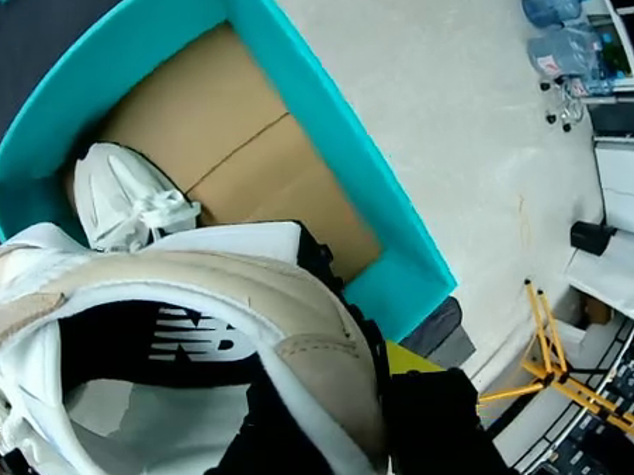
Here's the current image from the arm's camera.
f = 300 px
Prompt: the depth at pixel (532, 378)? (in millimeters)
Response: Approx. 1873mm

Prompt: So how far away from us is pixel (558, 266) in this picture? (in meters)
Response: Approx. 1.647m

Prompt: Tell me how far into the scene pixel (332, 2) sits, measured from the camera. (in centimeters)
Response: Approx. 96.5cm

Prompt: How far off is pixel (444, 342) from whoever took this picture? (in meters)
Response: Approx. 0.450m

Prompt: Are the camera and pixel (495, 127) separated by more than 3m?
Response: No

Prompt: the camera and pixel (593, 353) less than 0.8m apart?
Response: No

